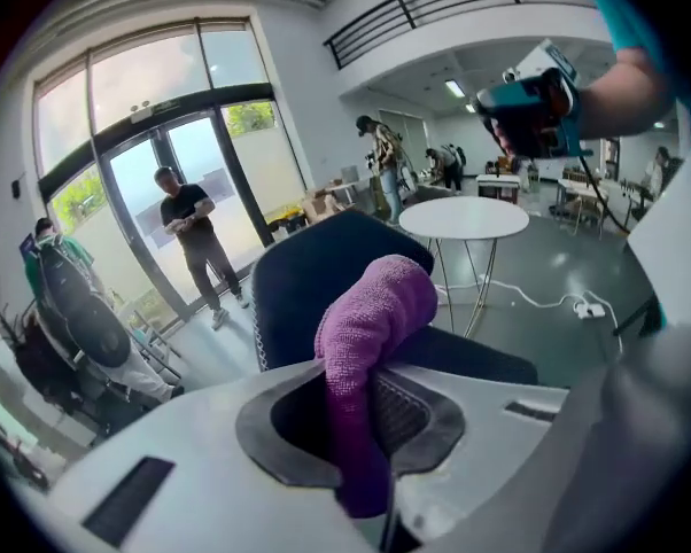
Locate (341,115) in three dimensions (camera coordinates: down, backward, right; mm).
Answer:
(-2832, -2359, -56)

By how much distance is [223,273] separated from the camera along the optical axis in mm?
1581

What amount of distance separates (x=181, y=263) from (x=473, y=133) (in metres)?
7.911

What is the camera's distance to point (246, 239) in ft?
7.297

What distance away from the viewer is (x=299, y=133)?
2025mm

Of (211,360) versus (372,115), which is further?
(372,115)

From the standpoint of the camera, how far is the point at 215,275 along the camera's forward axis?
6.490 feet

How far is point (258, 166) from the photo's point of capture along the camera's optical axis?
80.41 inches

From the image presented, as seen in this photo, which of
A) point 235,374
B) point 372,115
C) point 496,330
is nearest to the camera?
point 496,330

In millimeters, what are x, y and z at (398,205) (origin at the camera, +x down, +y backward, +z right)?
(-976, -2238, 741)

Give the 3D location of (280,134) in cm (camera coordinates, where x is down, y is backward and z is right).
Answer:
(-216.6, -208.7, -98.1)

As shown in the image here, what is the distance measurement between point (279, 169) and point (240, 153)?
24.22 inches

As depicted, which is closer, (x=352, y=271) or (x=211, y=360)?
(x=352, y=271)

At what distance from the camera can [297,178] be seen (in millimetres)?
2486

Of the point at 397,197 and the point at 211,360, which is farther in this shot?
the point at 397,197

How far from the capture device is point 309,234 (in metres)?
0.297

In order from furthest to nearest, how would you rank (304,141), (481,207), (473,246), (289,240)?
(304,141) > (473,246) > (481,207) > (289,240)

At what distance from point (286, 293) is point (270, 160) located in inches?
108.21

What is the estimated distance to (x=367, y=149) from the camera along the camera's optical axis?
2993 millimetres

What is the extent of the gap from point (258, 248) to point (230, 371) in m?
1.808

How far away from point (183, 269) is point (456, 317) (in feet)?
9.317

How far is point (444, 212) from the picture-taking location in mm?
624

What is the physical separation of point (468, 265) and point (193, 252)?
2.443m
